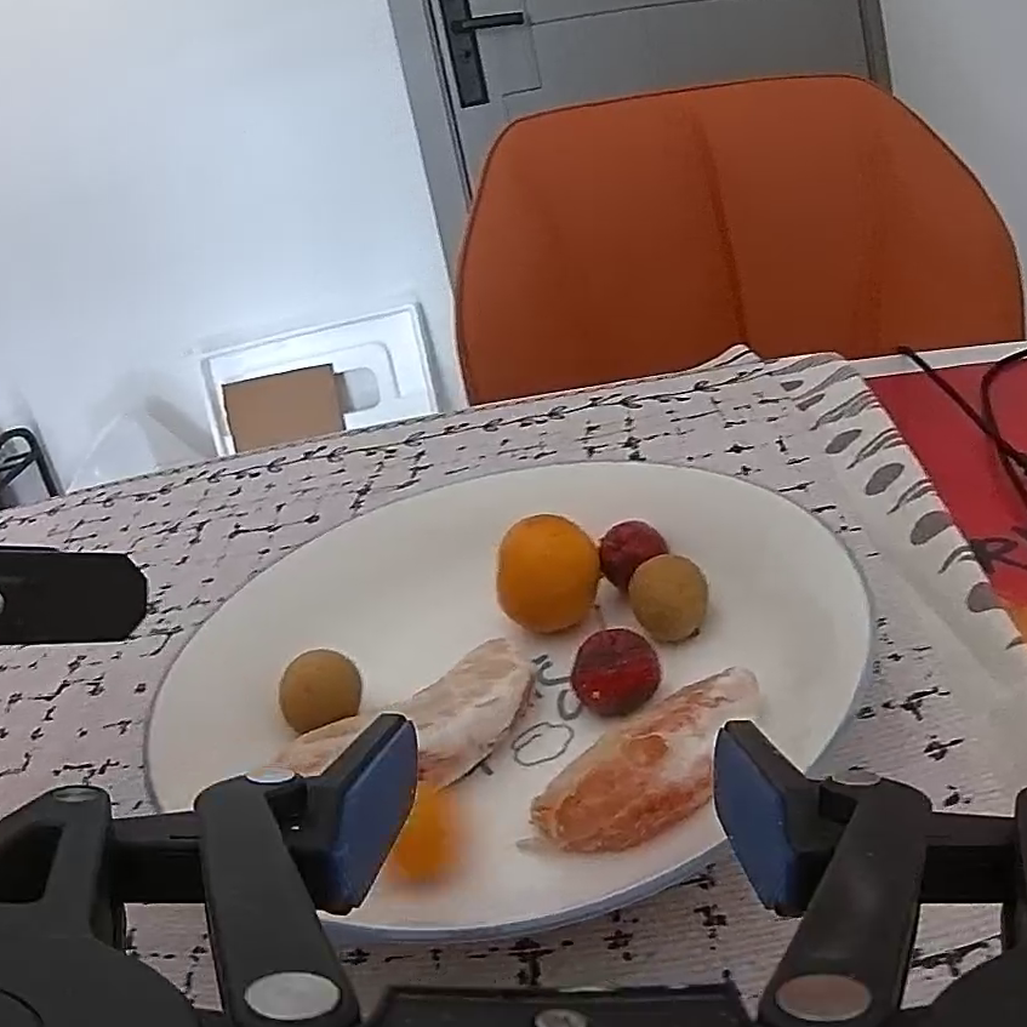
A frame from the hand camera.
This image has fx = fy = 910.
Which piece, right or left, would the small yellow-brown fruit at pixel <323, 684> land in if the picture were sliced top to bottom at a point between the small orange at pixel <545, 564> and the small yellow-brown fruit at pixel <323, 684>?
left

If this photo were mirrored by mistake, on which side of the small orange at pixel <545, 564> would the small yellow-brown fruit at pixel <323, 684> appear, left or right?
right

